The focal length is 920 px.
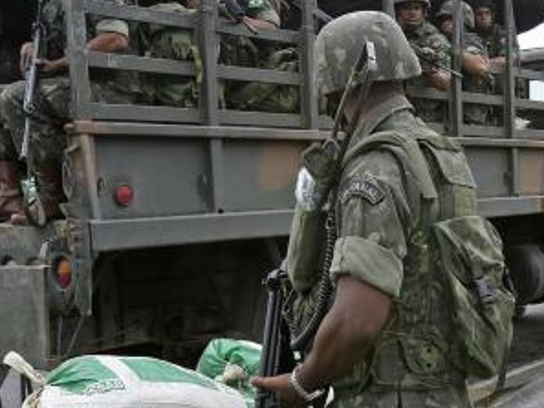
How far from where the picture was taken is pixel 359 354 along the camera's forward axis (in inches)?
73.3

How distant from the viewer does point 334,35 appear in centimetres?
211

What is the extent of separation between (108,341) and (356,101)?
235cm

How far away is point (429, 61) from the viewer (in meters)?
5.26

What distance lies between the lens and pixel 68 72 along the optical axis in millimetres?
3788

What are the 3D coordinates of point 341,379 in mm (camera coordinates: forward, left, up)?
(1991, -150, -382)

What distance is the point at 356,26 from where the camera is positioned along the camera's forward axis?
82.0 inches

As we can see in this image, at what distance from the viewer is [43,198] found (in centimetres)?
387

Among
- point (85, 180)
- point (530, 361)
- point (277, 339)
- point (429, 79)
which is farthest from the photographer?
point (530, 361)

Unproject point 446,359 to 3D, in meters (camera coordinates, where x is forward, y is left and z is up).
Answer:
(1.99, -0.38, -0.34)

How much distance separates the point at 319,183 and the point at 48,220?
2136 millimetres

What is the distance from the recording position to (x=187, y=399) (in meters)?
2.42

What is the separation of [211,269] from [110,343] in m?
0.58

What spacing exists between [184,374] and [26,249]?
159cm

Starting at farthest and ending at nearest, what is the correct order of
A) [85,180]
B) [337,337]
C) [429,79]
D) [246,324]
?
[429,79], [246,324], [85,180], [337,337]

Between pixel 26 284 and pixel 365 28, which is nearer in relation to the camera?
pixel 365 28

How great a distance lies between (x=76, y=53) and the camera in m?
3.55

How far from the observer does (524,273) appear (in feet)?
22.3

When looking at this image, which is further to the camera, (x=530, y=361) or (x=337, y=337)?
(x=530, y=361)

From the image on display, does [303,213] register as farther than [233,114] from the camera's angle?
No

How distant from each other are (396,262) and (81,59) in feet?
6.79

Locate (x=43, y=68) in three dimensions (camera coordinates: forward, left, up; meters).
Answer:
(3.85, 0.90, 0.53)

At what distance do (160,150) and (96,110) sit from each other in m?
0.31
